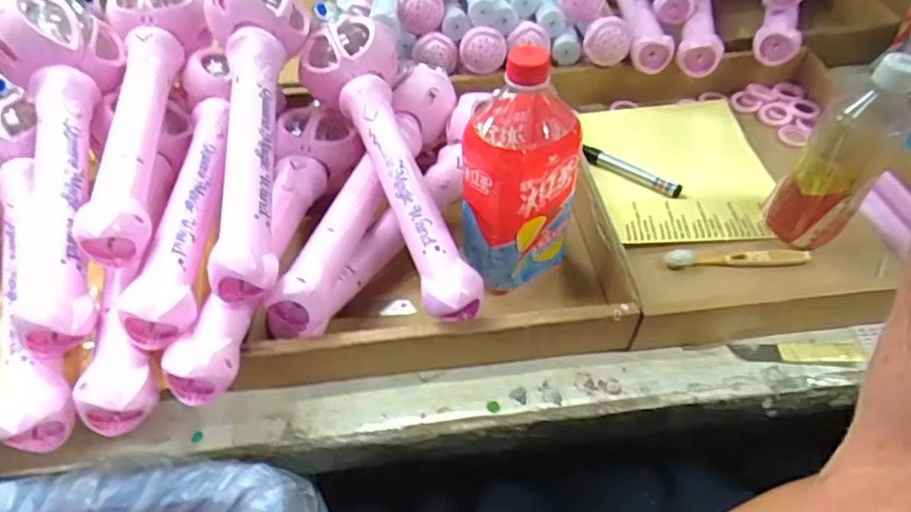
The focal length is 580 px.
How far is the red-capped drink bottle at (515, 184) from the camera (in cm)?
48.8
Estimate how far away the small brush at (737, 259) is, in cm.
56.0
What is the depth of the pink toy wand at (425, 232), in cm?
53.3
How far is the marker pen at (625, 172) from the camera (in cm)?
64.4
